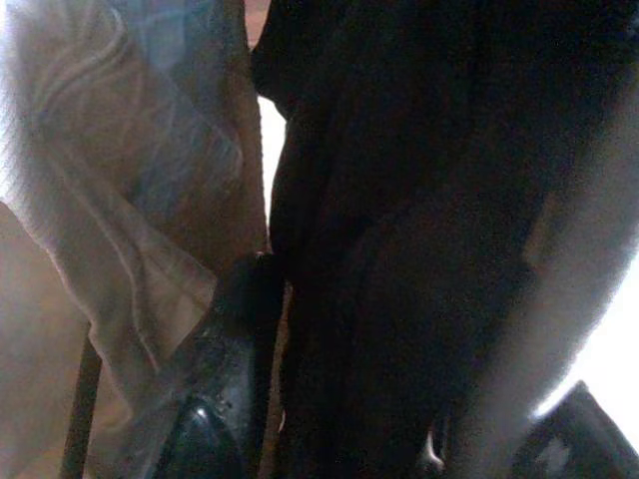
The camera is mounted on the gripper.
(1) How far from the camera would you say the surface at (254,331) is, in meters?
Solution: 0.069 m
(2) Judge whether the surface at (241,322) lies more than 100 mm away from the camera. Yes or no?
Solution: no
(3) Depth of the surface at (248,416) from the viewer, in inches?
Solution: 2.4 in
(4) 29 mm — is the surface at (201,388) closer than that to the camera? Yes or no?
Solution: no
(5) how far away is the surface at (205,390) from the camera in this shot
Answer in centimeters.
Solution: 5.8 cm
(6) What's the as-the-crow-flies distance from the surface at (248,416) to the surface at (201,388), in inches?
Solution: 0.4 in
